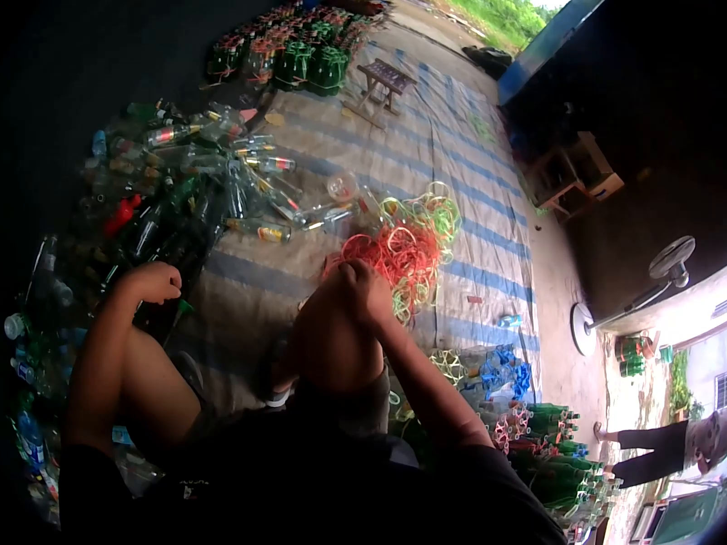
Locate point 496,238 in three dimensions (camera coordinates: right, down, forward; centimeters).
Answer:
(76.9, -19.5, 147.8)

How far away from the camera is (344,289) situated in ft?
1.573

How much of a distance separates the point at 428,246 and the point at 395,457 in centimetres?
84.4

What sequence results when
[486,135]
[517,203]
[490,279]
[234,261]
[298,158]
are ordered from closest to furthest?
[234,261], [298,158], [490,279], [517,203], [486,135]

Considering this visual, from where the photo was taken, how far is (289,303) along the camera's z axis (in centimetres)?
95.3

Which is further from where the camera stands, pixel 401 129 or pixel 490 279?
pixel 401 129

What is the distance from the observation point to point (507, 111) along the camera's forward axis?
2305mm

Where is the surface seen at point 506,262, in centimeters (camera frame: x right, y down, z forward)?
(79.9, -5.3, 142.7)

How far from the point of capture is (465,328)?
3.801 ft

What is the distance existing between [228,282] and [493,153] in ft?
6.545

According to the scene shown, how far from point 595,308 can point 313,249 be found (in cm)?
213.4

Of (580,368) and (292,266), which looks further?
(580,368)

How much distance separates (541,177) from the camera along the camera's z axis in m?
1.932

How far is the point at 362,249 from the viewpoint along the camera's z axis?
107.2cm

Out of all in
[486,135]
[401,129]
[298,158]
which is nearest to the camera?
[298,158]

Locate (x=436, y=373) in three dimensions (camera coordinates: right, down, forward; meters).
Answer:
(0.116, 0.166, 0.424)

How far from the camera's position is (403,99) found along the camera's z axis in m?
1.705

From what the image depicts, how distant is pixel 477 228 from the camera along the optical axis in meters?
1.444

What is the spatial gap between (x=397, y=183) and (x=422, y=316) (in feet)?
2.180

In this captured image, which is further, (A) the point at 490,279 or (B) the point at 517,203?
(B) the point at 517,203

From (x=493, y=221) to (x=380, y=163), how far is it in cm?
75.4

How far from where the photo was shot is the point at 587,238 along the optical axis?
1677 millimetres

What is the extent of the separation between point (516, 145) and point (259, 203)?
7.631 ft
